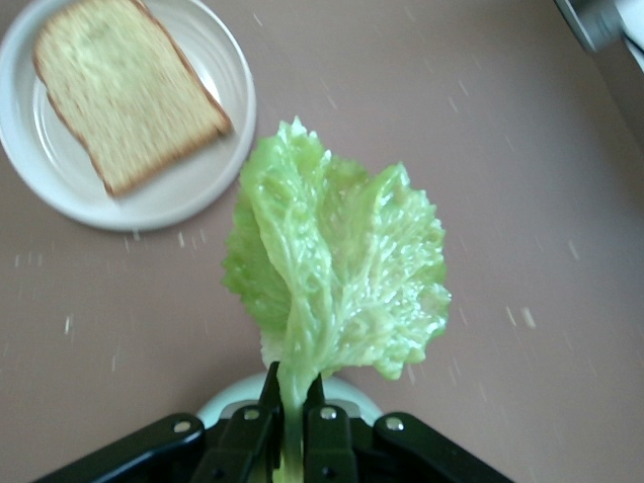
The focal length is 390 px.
what depth is the plate at pixel <191, 192> at
Report lengths in cm.
About 32.8 cm.
What is the distance between the plate at pixel <191, 192> and the lettuce at pixel <338, 267>, measured point to point? Report lengths in cm.
About 22.7 cm.
Which is the closer of the two, the lettuce at pixel <338, 267> or the spot at <151, 140>?
The lettuce at pixel <338, 267>.
How far away from the viewer does the spot at <177, 93> sit? Report lengths in cm.
About 31.4 cm.
